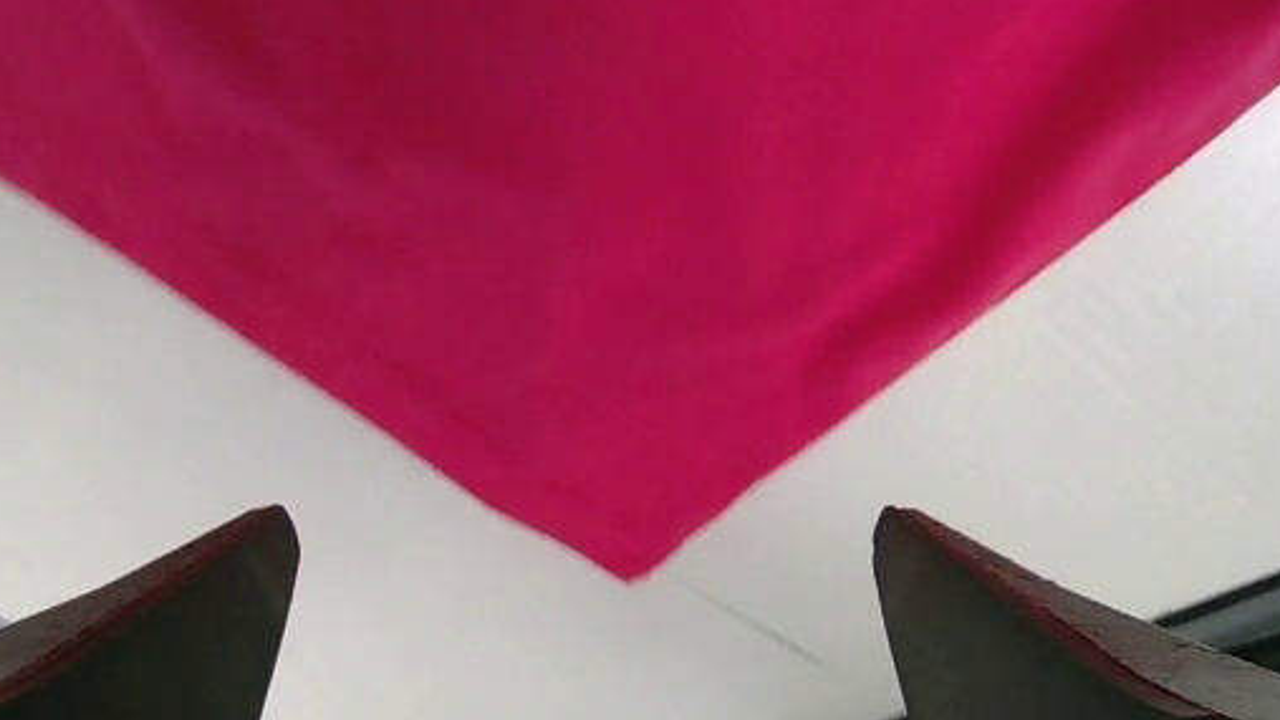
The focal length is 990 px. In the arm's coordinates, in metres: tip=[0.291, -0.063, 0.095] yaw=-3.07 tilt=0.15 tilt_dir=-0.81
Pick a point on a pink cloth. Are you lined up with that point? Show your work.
Pink cloth: pixel (599, 127)
Where the gripper would land: (625, 212)
Error right in the image ≈ -0.006 m
Error up in the image ≈ 0.019 m
Image right, in the arm's axes = (cos(yaw), sin(yaw)) = (cos(-3.07), sin(-3.07)) = (-0.997, -0.072)
Image up, in the arm's axes = (-sin(yaw), cos(yaw)) = (0.072, -0.997)
Move = error right × image right + error up × image up = -0.006 × (-0.997, -0.072) + 0.019 × (0.072, -0.997) = (0.007, -0.019) m
New position = tip + move = (0.291, -0.063) + (0.007, -0.019) = (0.298, -0.082) m
Length of the move = √(0.007² + (-0.019)²) = 0.02025 m
Lined up (within 0.02 m)? 0.02025 ≥ 0.02, so no
